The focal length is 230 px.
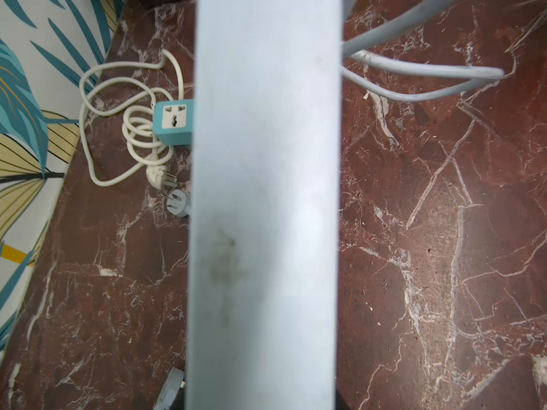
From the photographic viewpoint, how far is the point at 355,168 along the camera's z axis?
30.2cm

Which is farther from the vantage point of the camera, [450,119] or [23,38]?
[23,38]

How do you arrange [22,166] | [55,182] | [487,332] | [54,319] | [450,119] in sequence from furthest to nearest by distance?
[55,182] → [22,166] → [54,319] → [450,119] → [487,332]

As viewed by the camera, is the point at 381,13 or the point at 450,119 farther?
the point at 381,13

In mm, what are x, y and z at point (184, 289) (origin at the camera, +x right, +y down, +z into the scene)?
(-124, 109, 310)

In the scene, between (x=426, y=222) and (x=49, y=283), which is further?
(x=49, y=283)

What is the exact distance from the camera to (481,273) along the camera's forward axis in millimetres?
253

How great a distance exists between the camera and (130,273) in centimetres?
33.3

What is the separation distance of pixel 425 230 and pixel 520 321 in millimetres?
108

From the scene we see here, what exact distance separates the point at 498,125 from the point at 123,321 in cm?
53.3

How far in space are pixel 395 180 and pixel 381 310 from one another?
143 millimetres

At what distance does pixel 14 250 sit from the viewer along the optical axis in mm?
373

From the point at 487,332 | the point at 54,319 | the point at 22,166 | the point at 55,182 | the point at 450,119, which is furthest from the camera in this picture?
the point at 55,182

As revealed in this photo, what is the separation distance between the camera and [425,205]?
277 mm

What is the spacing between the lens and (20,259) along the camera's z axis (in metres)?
0.382

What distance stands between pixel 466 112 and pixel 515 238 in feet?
0.465

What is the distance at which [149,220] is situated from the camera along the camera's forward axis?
0.346m

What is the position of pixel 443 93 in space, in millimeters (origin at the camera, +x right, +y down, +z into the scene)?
(206, -128, 295)

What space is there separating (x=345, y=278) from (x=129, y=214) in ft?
1.094

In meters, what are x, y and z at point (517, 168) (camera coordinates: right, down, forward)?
(0.263, -0.037, 0.267)

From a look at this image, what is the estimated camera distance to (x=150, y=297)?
1.044 ft

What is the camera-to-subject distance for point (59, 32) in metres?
0.405

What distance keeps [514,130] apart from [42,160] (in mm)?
710
